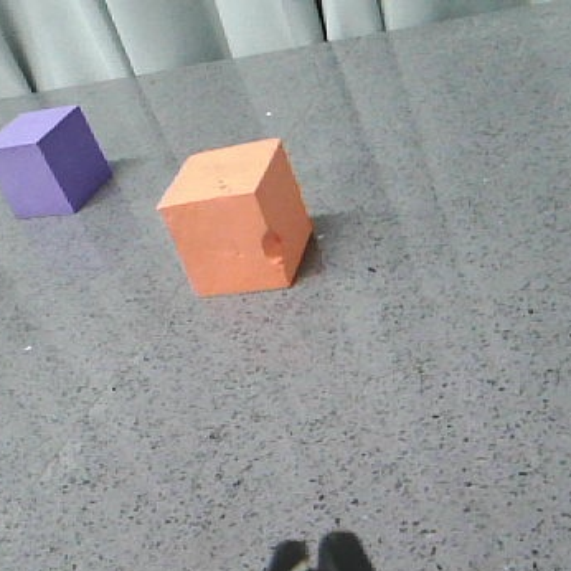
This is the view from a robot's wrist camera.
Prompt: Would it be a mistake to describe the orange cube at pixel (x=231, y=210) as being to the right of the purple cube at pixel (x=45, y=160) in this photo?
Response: No

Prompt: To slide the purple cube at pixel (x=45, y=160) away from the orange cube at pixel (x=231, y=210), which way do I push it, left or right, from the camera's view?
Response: Left

